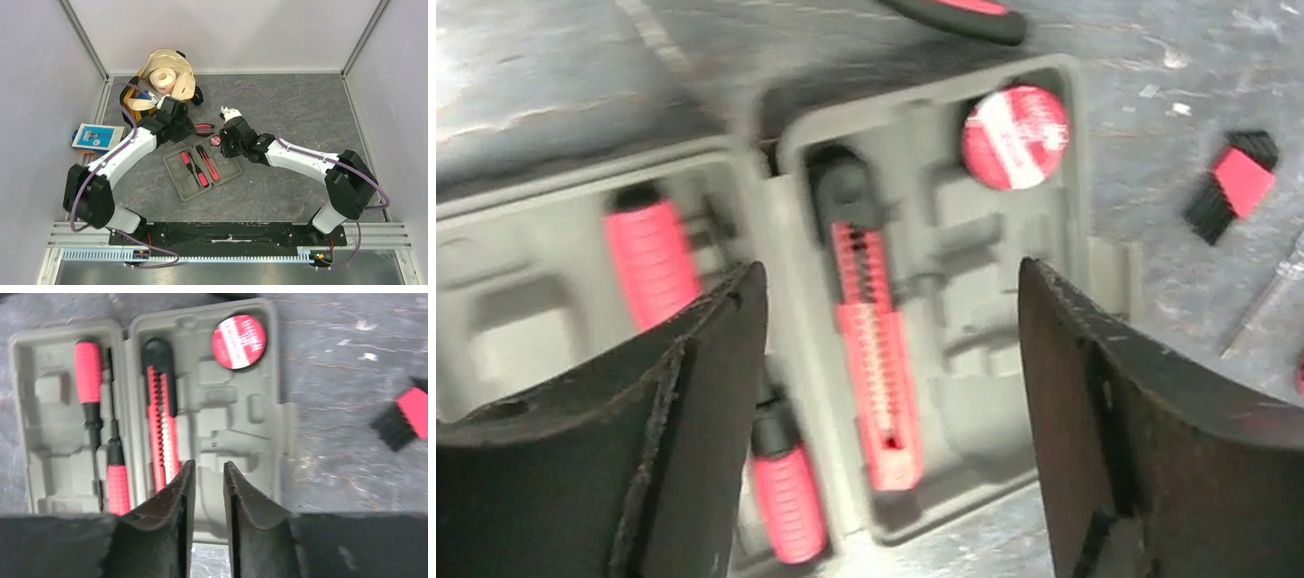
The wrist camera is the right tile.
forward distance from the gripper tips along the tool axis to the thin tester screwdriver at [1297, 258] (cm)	14.7
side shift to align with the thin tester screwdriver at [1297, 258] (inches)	right by 9.1
